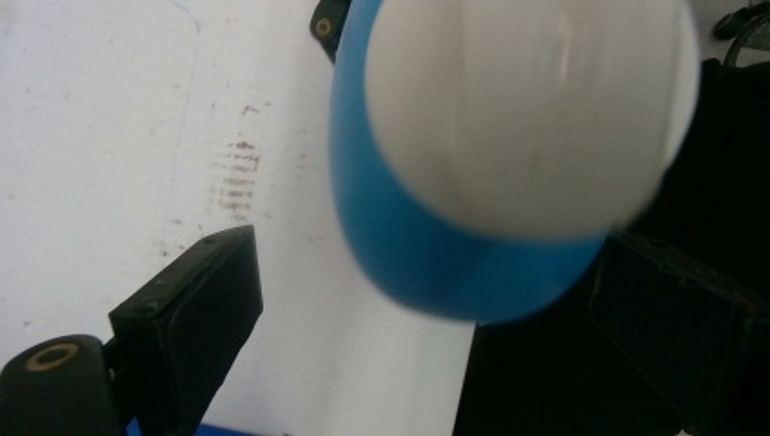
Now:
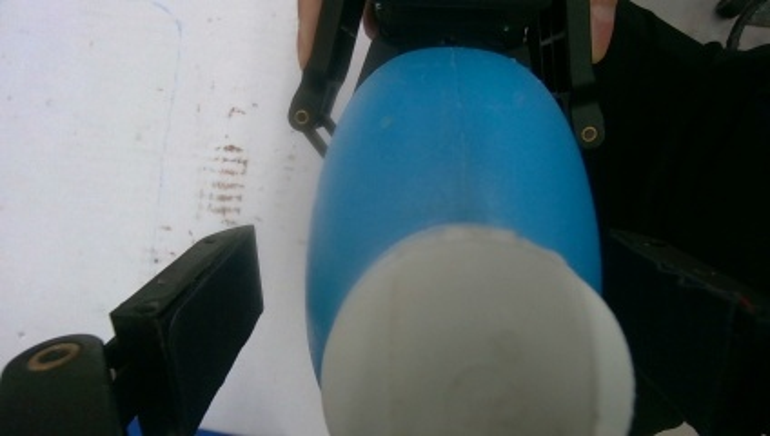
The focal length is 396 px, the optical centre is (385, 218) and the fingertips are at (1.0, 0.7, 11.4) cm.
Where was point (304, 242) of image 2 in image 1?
[313, 238]
